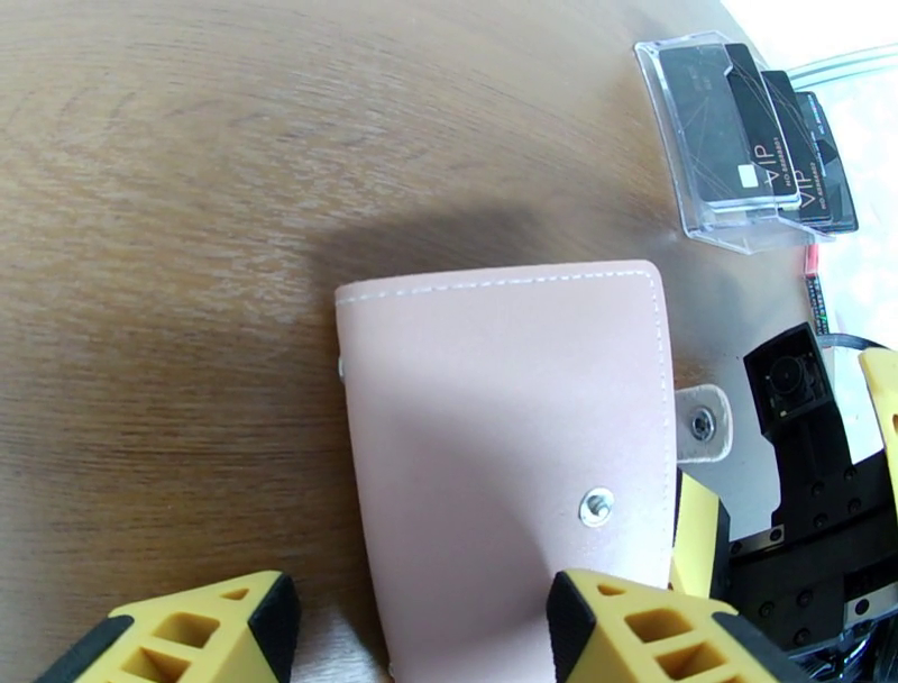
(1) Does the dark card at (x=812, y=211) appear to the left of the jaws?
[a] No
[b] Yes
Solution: a
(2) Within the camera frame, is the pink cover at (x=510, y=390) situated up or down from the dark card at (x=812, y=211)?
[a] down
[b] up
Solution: a
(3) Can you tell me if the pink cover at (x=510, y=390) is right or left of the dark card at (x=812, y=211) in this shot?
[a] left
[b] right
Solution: a
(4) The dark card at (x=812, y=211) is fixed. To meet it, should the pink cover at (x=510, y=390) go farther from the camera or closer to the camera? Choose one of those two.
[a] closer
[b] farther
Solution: b
